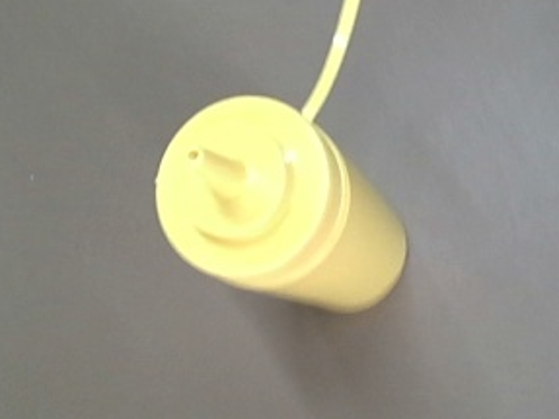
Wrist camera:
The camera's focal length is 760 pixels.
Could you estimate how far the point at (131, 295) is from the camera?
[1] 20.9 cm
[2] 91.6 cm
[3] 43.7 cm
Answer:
[3]
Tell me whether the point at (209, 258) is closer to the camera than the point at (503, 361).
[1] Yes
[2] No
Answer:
[1]
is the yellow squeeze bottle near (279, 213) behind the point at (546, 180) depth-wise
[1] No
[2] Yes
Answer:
[1]
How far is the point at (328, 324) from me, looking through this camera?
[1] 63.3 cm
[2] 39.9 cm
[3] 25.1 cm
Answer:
[2]
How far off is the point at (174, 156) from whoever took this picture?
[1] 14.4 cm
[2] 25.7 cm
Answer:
[2]
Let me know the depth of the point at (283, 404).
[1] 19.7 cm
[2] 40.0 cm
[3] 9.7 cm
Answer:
[2]
